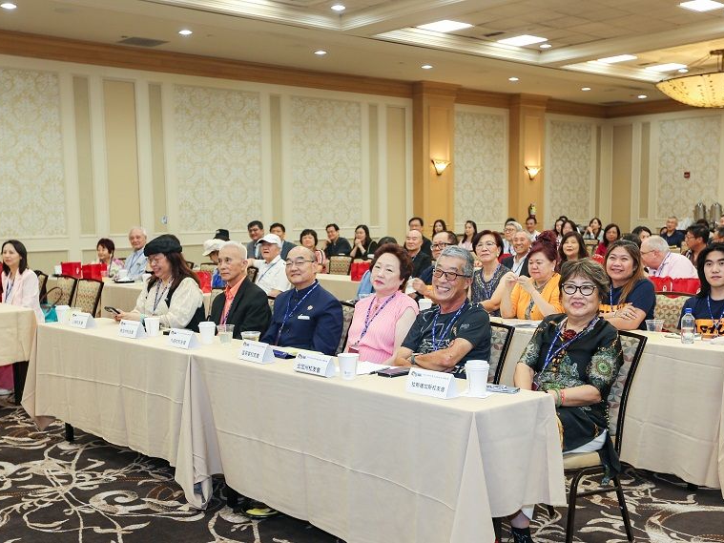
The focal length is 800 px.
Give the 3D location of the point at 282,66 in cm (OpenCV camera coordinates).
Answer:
(-122, -316, 1235)

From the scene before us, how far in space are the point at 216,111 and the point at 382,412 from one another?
9528 millimetres

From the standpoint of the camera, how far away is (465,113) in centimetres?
1525

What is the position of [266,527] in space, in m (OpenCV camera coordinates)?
(-0.42, 1.13, 3.55)

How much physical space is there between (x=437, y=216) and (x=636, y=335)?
11248mm

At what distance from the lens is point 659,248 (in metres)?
5.93

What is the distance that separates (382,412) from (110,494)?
1839 mm

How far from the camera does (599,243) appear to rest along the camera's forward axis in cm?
1189

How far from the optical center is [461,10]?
8.97 metres

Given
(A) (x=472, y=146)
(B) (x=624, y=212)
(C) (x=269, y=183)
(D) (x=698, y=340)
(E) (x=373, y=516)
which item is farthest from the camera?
(B) (x=624, y=212)

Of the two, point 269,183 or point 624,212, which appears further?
point 624,212

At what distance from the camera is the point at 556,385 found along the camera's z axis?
326 centimetres

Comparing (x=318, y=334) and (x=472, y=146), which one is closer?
(x=318, y=334)

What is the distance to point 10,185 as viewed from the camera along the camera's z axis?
998 cm

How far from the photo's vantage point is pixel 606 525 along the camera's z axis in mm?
3539

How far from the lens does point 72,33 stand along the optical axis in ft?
32.4

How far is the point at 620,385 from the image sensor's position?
3.29 m

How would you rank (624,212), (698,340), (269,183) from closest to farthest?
(698,340) → (269,183) → (624,212)

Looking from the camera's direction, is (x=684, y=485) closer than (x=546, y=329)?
No

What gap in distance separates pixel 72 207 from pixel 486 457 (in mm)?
8986

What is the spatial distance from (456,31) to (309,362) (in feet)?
28.5

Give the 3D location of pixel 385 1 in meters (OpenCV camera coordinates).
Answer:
(0.27, -3.10, 9.21)

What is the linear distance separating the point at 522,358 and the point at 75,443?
2910 millimetres
